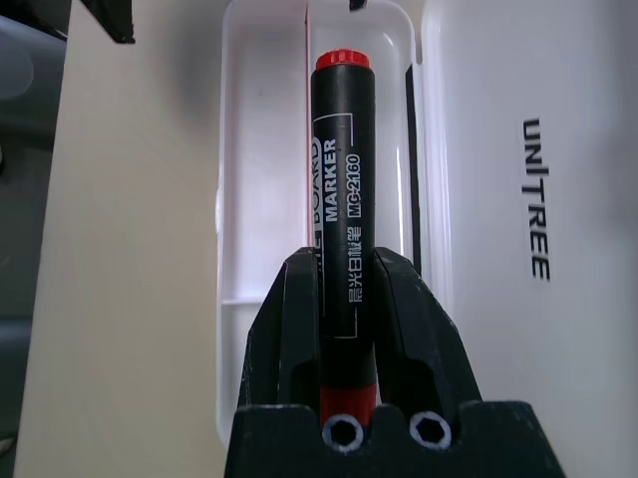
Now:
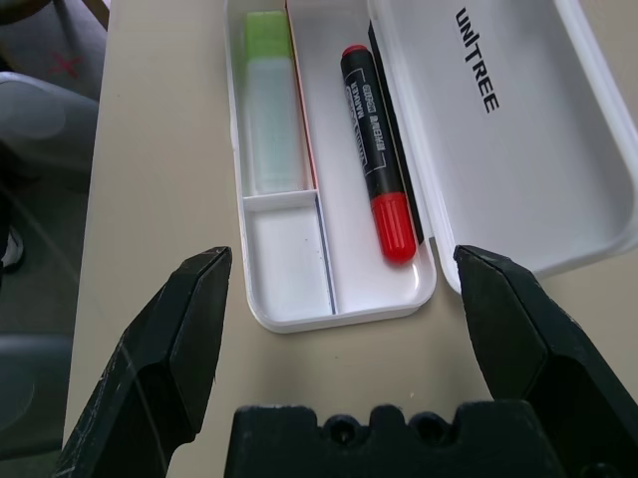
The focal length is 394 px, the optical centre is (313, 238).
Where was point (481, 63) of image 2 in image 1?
[542, 210]
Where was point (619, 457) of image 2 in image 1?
on the gripper
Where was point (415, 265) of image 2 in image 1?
hidden
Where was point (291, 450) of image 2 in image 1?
on the gripper
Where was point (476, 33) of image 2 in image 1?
[544, 165]
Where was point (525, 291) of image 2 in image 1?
on the gripper
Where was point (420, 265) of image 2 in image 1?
hidden
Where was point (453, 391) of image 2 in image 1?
out of view
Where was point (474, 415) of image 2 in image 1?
on the gripper
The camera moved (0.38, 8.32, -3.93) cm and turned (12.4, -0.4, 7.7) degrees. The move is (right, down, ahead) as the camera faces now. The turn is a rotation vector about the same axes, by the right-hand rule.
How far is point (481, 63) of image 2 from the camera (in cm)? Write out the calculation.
Match in image 1: (542, 210)
Lens distortion: small
With the camera's turn undone = (542, 210) rotated by (-12.4, 0.4, -7.7) degrees = (546, 265)
Disparity in y = 265 - 63 = 202 px
Pixels from centre = 265 - 238 = 27 px
Depth = (focal length × move down - pixels from centre × move ahead) / disparity = (394 × 8.32 - 27 × (-3.93)) / 202 = (3278.08 - (-106.11)) / 202 = 3384.19 / 202 = 16.8 cm
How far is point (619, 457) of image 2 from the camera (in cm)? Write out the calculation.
Match in image 1: it moves with the camera, so can't triangulate
Depth by eye ≈ 6.7 cm
